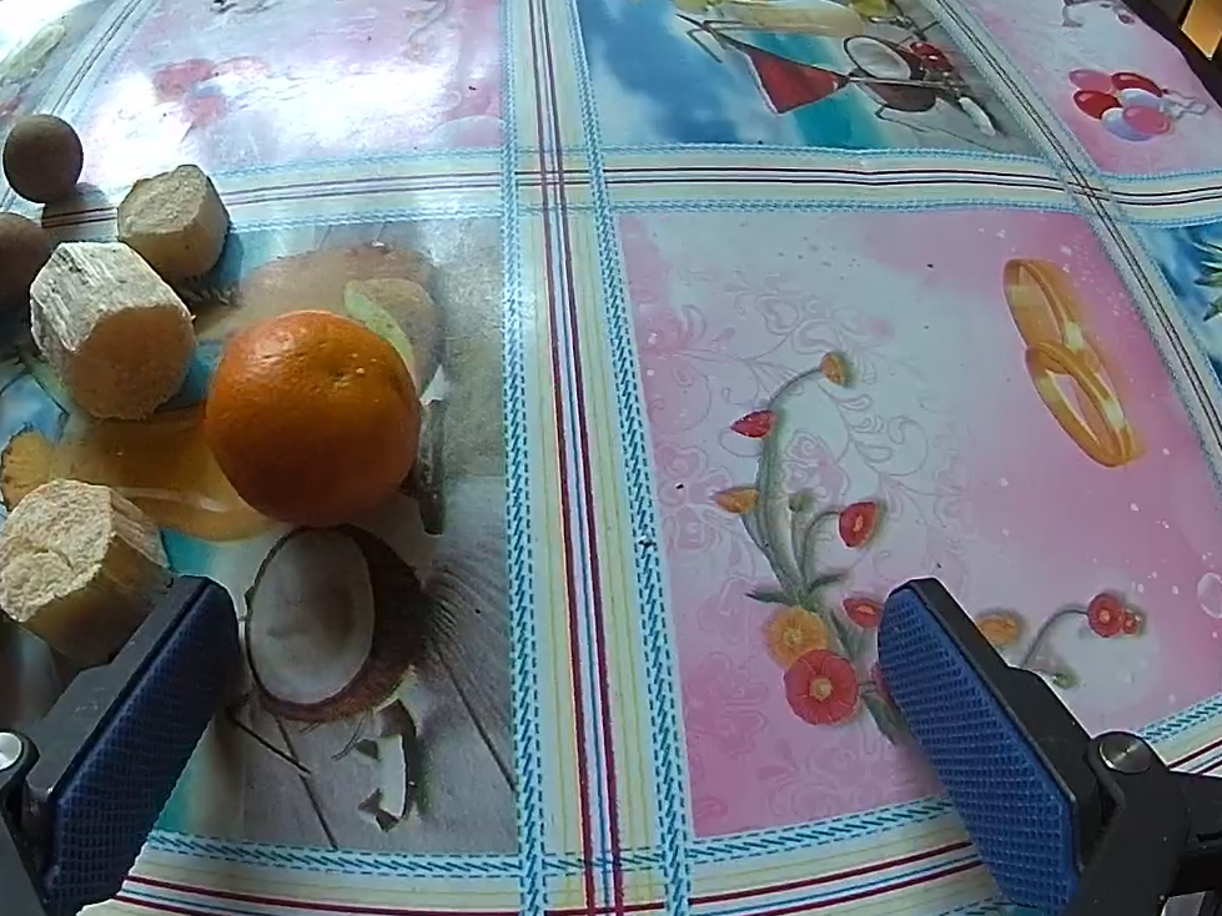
A grasp on the orange at (312, 406) requires a jaw opening of about 0.033m.
From where the picture was taken, the orange at (312, 406) is about 0.106m away.
